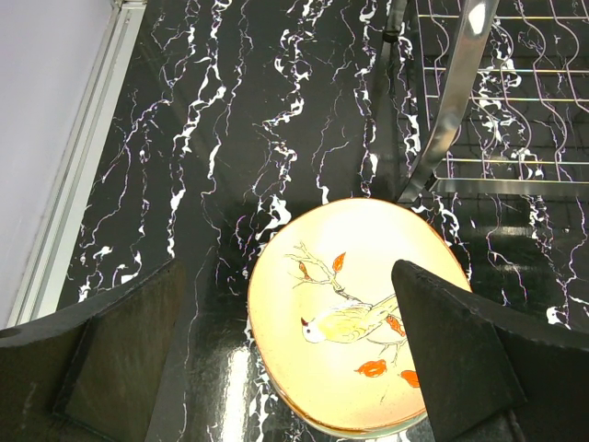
### How big is the sideways gap from the hand to the bird plate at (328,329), and which way? Round it. Don't use digits.
three centimetres to the right

### I need the approach-axis distance from the fingertips to the bird plate. Round it. Don't use digits.
six centimetres

